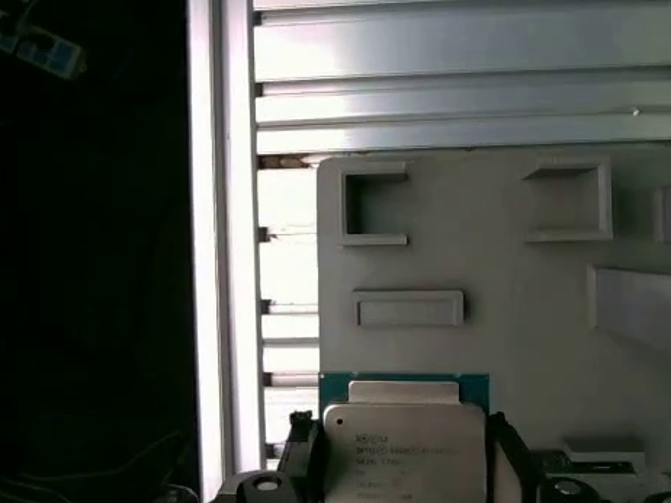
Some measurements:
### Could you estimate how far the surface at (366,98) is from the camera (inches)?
About 12.3 in.

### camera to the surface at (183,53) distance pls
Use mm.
About 1165 mm.

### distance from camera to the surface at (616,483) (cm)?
About 27.1 cm.

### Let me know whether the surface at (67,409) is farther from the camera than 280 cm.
No.

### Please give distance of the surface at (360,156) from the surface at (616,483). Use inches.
About 8.2 in.

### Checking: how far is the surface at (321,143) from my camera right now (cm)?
About 31.6 cm.

